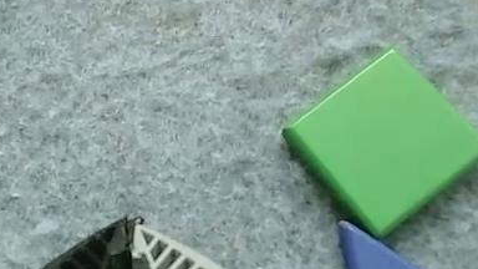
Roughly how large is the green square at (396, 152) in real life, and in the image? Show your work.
True span ≈ 3.3 cm
Opposite edges: (336, 89), (436, 194)
Apparent span = √((436 - 336)² + (194 - 89)²) = 145 px
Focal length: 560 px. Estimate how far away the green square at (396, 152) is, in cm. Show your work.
Distance from the camera = focal length · true span / apparent span = 560 · 3.3 / 145 = 12.7 cm
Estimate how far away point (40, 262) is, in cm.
15.3
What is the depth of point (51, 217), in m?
0.155
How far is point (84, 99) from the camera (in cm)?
16.2
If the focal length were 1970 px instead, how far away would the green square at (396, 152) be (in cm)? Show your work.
Distance from the camera = focal length · true span / apparent span = 1970 · 3.3 / 145 = 44.8 cm
